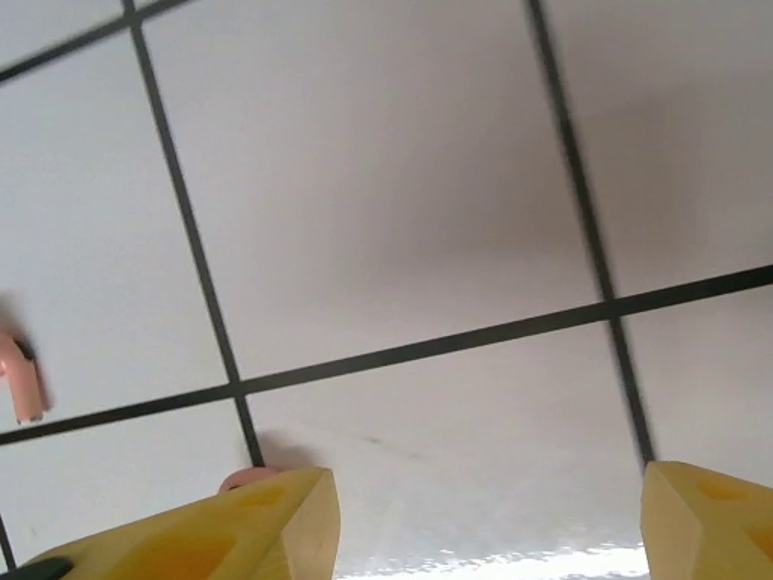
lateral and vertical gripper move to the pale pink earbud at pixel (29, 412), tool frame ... Left 13.1 cm / down 3.8 cm
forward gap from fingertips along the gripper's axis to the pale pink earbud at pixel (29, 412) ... 6.6 cm
